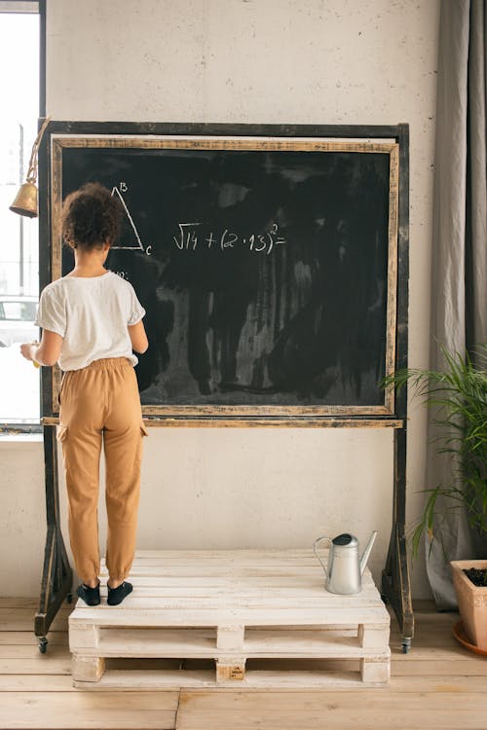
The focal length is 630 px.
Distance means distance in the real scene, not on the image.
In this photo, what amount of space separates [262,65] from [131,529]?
1.85 meters

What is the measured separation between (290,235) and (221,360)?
1.72 ft

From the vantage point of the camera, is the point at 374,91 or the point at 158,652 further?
the point at 374,91

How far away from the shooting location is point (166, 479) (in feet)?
8.73

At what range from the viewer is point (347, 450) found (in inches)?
104

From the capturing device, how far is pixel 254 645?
208 cm

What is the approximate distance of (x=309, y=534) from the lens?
2682 millimetres

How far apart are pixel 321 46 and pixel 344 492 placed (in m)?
1.82

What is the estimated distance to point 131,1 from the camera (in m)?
2.51

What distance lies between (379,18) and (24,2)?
1.45 m

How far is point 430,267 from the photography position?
8.55 feet

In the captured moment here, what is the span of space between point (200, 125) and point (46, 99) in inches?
28.8

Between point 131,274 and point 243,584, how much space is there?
1.18 metres

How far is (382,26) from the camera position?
2520mm

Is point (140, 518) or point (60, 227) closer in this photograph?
point (60, 227)

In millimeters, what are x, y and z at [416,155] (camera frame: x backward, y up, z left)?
(-2553, 846, -697)

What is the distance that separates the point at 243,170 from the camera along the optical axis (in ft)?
7.51

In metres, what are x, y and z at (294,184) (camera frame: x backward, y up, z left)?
(-2.30, 0.66, -0.19)

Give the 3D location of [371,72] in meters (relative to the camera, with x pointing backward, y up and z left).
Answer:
(-2.53, 1.17, -0.51)

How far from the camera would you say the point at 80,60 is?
253 centimetres

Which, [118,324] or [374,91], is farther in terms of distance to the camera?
[374,91]
